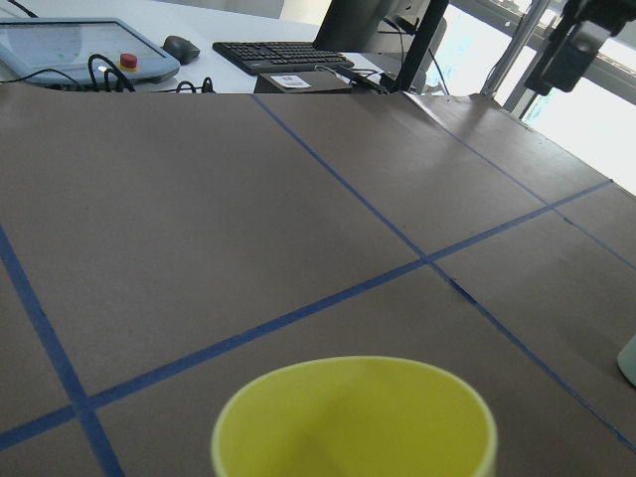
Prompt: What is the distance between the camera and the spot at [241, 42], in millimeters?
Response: 1163 millimeters.

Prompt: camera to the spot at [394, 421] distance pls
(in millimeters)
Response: 158 millimeters.

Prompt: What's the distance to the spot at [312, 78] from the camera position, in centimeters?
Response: 98.3 centimeters.

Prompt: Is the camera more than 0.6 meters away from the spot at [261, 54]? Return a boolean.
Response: True

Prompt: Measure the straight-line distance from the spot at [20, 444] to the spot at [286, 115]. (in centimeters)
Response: 57.0 centimeters.

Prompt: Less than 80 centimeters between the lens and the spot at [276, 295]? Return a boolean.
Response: True

